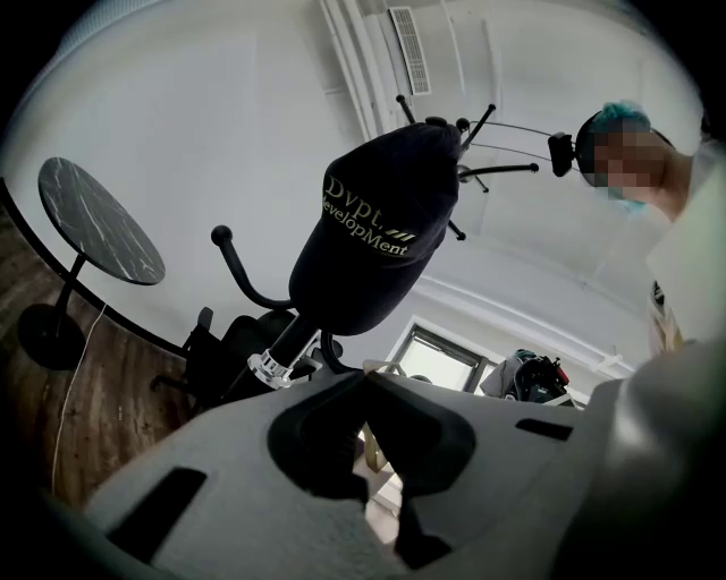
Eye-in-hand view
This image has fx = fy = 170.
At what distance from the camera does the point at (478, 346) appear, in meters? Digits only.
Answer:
1.566
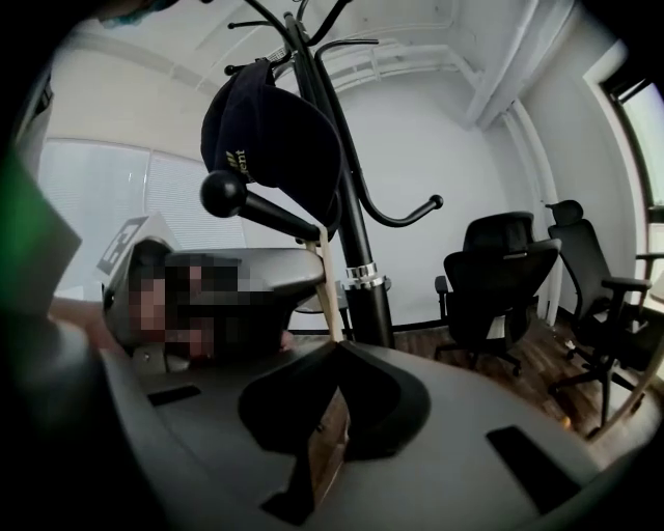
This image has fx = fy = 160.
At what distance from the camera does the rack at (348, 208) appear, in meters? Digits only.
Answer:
0.157
